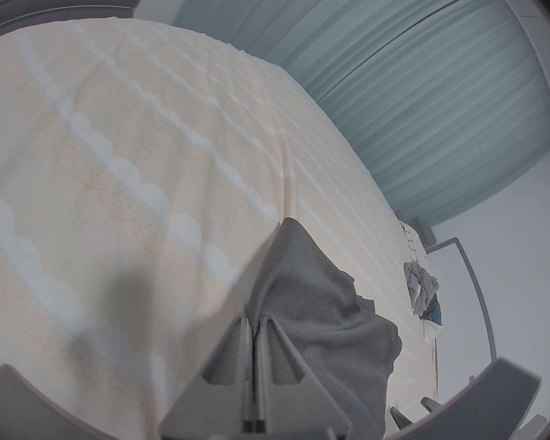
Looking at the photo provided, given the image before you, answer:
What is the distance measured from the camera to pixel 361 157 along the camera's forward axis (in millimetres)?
1421

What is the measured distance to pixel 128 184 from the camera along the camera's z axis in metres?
0.085

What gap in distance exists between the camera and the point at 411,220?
1.674m

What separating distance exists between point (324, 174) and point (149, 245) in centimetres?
33.6

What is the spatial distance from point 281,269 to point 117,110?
0.176m

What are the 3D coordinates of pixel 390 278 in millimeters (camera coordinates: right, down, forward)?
(315, 154, 427)

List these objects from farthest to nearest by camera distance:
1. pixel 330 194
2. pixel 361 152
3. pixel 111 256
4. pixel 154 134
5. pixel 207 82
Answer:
pixel 361 152, pixel 330 194, pixel 207 82, pixel 154 134, pixel 111 256

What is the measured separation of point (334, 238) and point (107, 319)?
261mm

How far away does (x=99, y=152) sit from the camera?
0.076 m

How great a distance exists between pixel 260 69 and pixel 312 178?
49.0 cm

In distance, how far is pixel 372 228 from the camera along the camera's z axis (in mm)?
461

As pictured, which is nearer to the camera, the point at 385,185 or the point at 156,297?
the point at 156,297

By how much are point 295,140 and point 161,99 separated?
0.245 m

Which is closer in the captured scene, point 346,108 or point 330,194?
point 330,194

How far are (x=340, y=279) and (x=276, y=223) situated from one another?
82 mm

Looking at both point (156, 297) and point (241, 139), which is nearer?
point (156, 297)

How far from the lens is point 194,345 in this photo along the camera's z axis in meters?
0.076

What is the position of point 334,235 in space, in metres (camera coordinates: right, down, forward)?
(0.089, 0.022, 0.261)

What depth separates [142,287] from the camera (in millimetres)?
72

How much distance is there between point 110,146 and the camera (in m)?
0.082

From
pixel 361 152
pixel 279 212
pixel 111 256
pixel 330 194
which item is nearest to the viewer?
pixel 111 256

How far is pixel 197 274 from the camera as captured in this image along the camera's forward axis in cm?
9.6

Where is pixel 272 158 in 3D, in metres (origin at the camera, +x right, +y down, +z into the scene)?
(-0.003, -0.077, 0.219)
